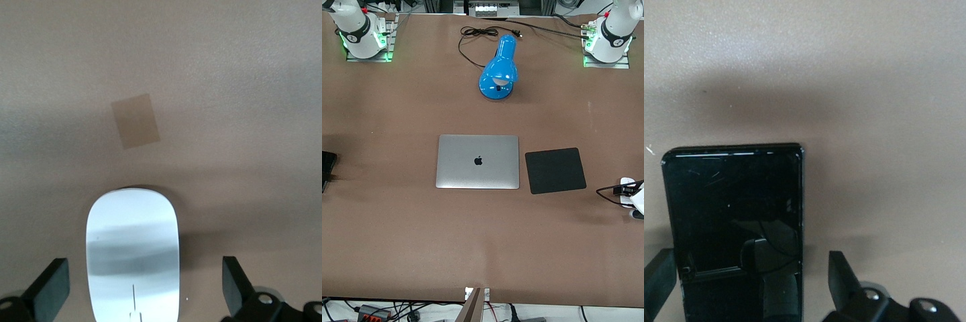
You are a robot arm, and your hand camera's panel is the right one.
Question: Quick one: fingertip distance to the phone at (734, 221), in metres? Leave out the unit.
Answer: 0.038

